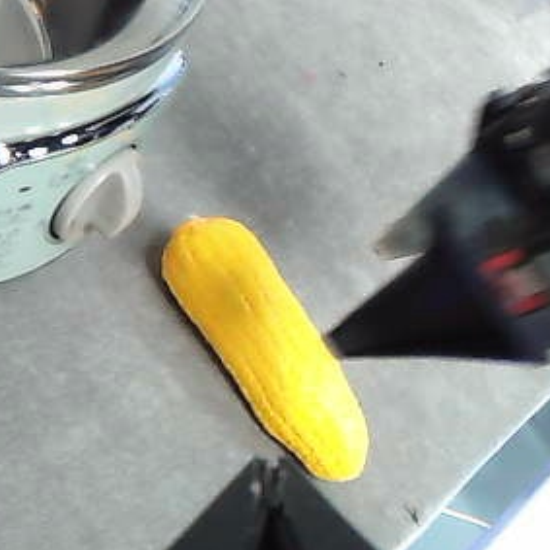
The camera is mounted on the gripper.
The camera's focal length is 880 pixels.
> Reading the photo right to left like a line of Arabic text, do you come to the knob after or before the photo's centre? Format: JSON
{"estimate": "after"}
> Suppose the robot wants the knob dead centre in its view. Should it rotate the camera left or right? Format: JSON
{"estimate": "left"}
